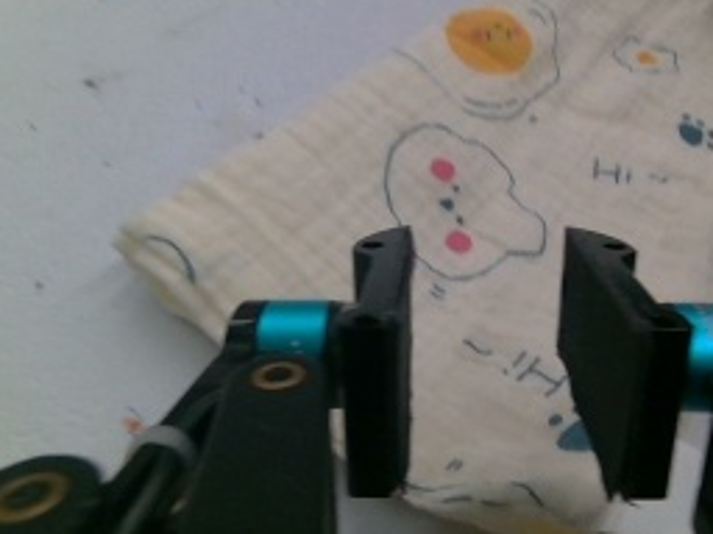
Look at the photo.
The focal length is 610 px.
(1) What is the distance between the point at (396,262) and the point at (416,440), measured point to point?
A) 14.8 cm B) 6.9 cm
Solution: B)
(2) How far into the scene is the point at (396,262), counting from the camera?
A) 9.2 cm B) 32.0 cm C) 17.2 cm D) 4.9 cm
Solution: A)
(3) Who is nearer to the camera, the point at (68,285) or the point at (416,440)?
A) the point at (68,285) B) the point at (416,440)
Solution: B)
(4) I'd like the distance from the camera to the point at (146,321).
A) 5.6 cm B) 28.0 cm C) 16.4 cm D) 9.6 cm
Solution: C)
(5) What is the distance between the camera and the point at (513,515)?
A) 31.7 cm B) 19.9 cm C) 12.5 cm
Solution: C)
